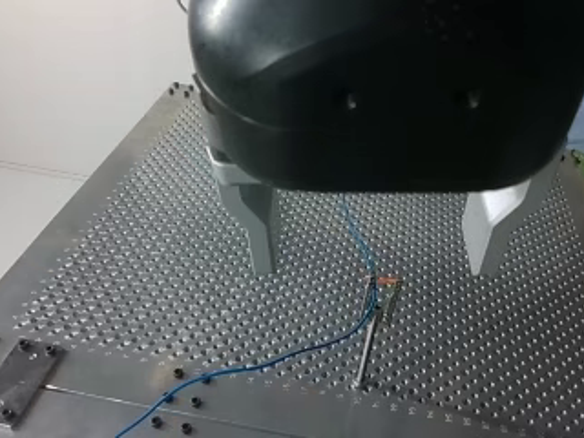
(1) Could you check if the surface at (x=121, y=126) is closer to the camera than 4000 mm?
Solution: Yes.
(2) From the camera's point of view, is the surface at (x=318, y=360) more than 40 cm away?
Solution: Yes.
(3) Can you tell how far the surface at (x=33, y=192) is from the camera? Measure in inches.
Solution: 77.1 in.
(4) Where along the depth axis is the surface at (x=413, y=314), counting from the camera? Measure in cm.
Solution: 69.9 cm.
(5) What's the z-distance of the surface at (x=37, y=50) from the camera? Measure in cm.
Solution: 172.7 cm.
